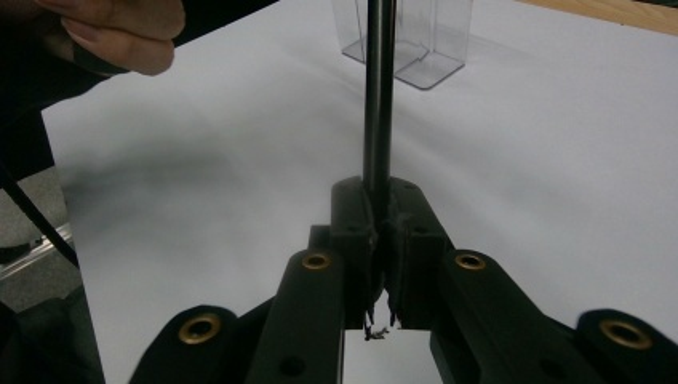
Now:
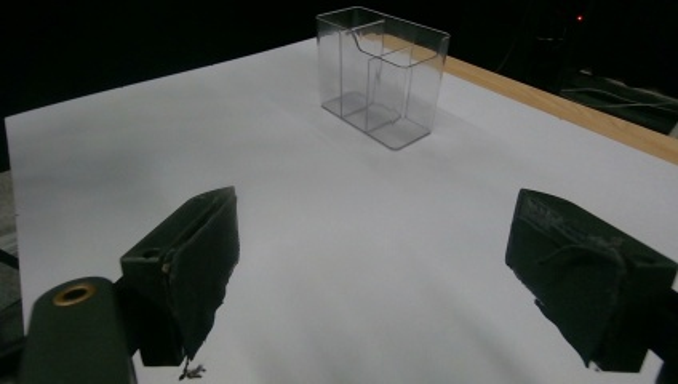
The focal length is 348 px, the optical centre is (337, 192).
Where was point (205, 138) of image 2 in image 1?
[227, 104]
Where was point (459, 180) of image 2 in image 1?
[500, 114]
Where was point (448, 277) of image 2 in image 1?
[494, 222]
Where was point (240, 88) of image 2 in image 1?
[256, 46]
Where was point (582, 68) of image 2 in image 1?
out of view
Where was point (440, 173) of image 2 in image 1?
[478, 109]
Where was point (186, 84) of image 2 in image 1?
[201, 50]
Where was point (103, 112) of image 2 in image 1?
[127, 92]
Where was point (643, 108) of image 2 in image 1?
out of view
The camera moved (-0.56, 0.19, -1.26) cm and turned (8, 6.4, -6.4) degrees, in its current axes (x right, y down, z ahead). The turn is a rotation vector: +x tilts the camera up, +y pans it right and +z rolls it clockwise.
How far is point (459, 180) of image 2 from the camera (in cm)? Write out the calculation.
Match in image 1: (500, 114)
Lens distortion: small
Corrected for the turn = (500, 114) rotated by (-8, -6.4, 6.4) degrees = (457, 181)
Shift in x = 457 - 459 = -2 px, too small to triangulate
Depth ≈ 31.1 cm
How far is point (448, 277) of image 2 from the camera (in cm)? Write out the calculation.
Match in image 1: (494, 222)
Lens distortion: small
Corrected for the turn = (494, 222) rotated by (-8, -6.4, 6.4) degrees = (446, 285)
Shift in y = 285 - 277 = 8 px, too small to triangulate
Depth ≈ 23.6 cm
